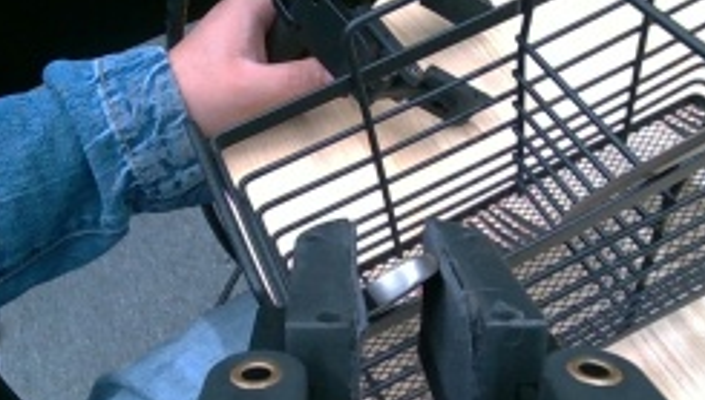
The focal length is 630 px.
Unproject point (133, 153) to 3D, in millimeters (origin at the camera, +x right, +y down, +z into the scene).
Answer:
(-111, -23, 316)

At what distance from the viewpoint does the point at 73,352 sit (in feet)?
3.487

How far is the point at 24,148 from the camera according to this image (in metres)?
0.304

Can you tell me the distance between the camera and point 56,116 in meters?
0.311

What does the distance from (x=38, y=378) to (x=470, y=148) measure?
39.00 inches

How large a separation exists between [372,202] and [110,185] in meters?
0.136

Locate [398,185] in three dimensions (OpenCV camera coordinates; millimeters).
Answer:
(24, -7, 326)

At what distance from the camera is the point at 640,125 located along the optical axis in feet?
1.005

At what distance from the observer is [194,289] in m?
1.085

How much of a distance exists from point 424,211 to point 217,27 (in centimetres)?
14.3

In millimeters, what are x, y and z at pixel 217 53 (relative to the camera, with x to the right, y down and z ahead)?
(-69, -75, 321)

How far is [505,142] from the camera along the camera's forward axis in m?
0.336

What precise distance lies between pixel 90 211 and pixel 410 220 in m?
0.172

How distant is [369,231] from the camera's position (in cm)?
30.6

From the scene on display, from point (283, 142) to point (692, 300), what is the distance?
223 millimetres

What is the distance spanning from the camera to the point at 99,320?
1094 millimetres

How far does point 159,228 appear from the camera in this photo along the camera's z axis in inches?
47.10

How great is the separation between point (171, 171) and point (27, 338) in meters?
0.961
